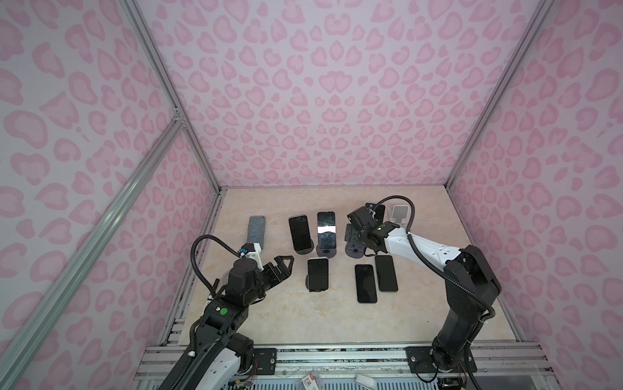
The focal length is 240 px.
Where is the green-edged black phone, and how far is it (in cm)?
(384, 264), 94.8 cm
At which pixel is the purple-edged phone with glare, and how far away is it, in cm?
(326, 228), 94.4 cm
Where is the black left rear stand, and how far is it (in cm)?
(305, 251), 100.2 cm
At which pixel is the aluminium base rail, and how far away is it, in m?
(495, 359), 0.764 m
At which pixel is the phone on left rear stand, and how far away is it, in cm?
(299, 226), 91.3 cm
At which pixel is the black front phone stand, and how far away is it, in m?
(310, 290), 0.861 m
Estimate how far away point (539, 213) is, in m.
0.778
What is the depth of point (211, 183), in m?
1.196
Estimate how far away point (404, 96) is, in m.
0.931
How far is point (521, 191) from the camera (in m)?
0.842
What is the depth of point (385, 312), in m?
0.850
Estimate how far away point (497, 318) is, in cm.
83.7
